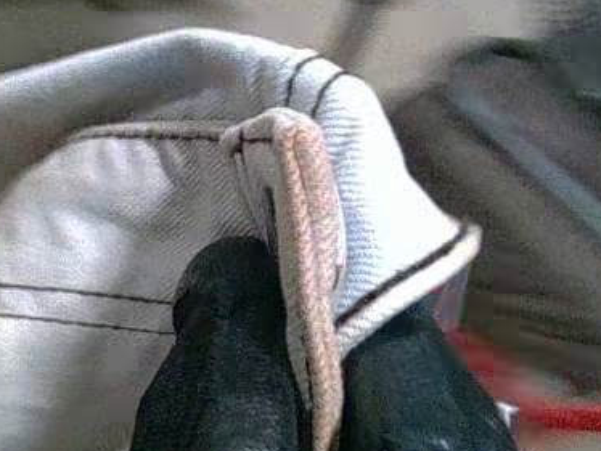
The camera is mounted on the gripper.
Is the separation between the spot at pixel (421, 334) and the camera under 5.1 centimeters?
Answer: No
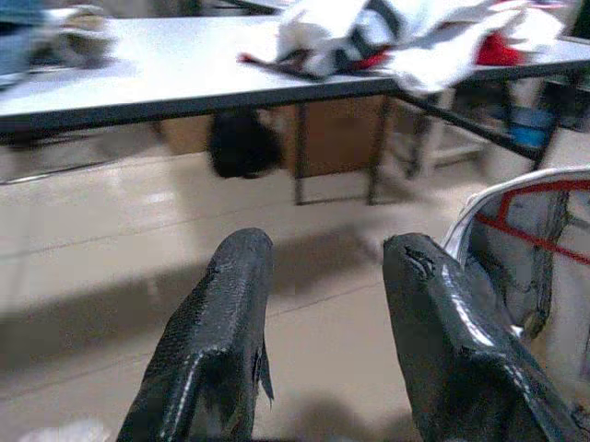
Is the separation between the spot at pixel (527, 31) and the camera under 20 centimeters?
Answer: No
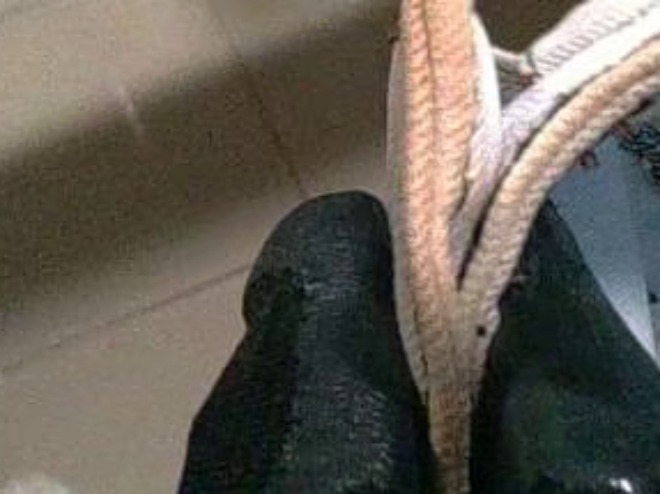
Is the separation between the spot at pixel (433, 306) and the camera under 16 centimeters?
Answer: Yes
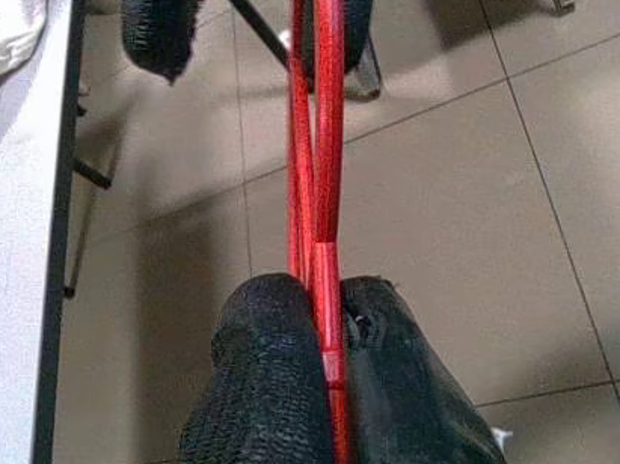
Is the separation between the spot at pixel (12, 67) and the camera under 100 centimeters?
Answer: Yes
